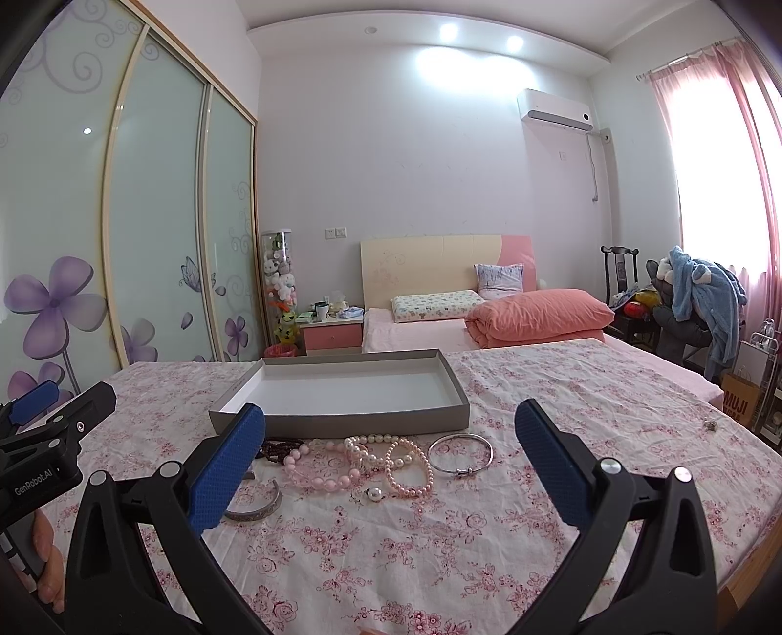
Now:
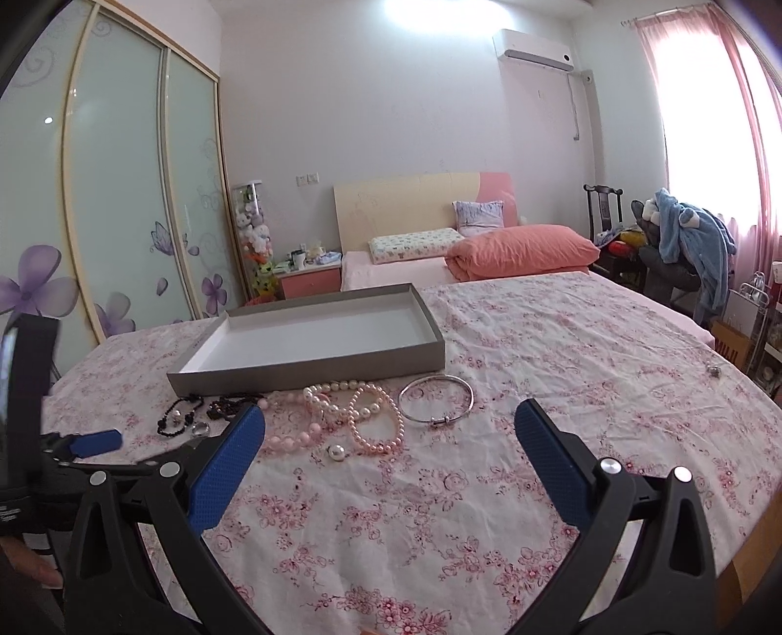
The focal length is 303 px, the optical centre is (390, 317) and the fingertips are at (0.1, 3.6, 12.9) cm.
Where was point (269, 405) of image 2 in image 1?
[310, 450]
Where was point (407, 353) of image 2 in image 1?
[436, 414]
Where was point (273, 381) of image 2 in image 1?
[311, 429]
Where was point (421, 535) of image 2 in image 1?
[447, 562]
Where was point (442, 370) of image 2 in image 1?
[465, 429]
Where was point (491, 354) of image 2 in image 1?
[509, 417]
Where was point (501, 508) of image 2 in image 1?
[514, 542]
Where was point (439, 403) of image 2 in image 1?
[463, 458]
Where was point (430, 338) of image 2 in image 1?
[456, 401]
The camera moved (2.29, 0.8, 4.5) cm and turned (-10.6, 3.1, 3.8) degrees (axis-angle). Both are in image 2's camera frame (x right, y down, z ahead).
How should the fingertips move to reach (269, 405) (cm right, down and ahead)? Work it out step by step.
Same point in image 1: (310, 450)
Lens distortion: too large to triangulate
Estimated depth ≈ 28.0 cm
Right of the camera ≈ -12.2 cm
Down from the camera ≈ 8.9 cm
From the fingertips = (right, down, depth) - fingertips = (-12.2, 8.9, 28.0) - (0.1, 3.6, 12.9) = (-12.3, 5.3, 15.1) cm
Would the fingertips close on that exact spot? no
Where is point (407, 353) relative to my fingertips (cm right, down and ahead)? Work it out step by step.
Same point in image 1: (436, 414)
Lens distortion: too large to triangulate
Estimated depth ≈ 29.5 cm
Right of the camera = (x - centre x) · depth / focal length = (407 - 390) · 29.5 / 303 = 1.7 cm
Down from the camera = (y - centre y) · depth / focal length = (353 - 317) · 29.5 / 303 = 3.5 cm
From the fingertips = (right, down, depth) - fingertips = (1.7, 3.5, 29.5) - (0.1, 3.6, 12.9) = (1.6, -0.1, 16.6) cm
Would the fingertips close on that exact spot? no
